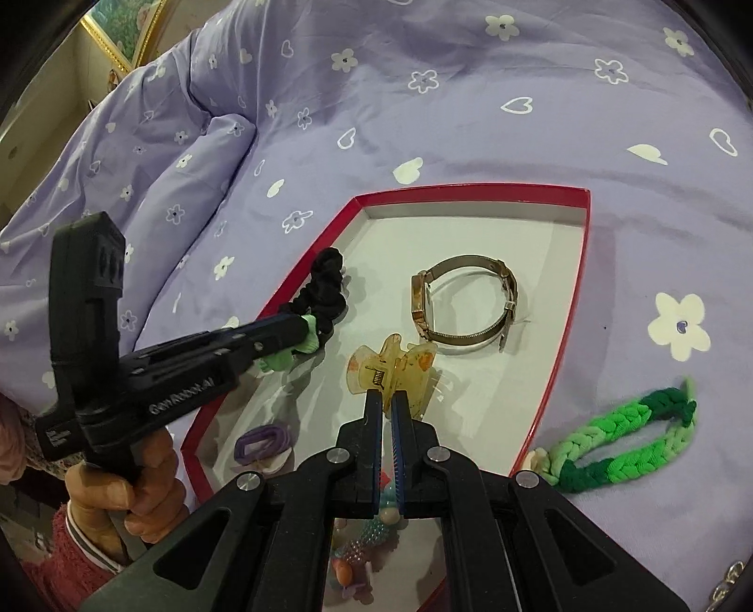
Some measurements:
Query: Does the rose-gold watch measure less than 0.13 meters from side to side? Yes or no?
Result: Yes.
Query: How far does the purple scrunchie at pixel x=276, y=436 lie from the point of view of this shot?
Result: Depth: 0.170 meters.
Query: If I'm looking through this camera, how far away is the rose-gold watch?
Result: It's 0.162 meters away.
Query: Work out how far the black scrunchie at pixel x=323, y=298 is from the camera's viewpoint.
Result: The black scrunchie at pixel x=323, y=298 sits about 0.210 meters away.
